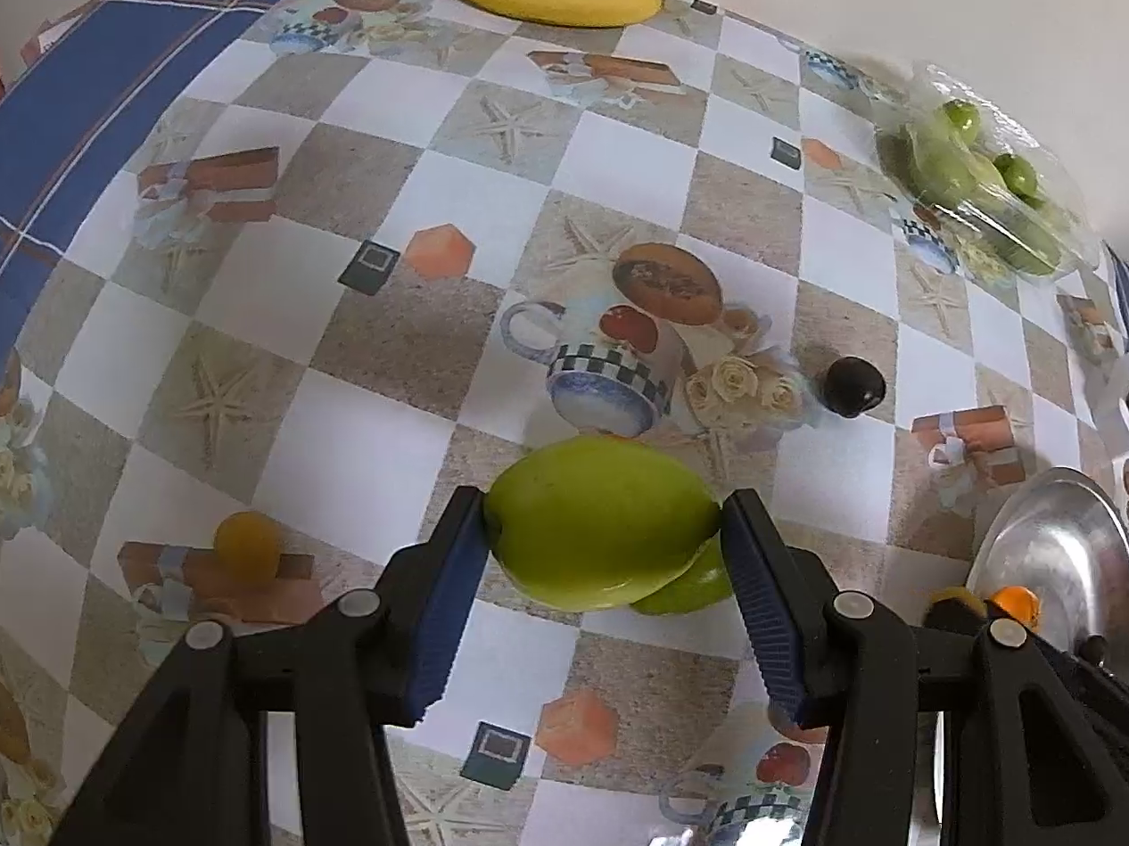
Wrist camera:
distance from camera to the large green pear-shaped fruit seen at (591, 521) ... 10.3 centimeters
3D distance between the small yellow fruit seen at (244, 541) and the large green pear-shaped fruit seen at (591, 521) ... 13.2 centimeters
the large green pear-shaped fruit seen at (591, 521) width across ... 4.4 centimeters
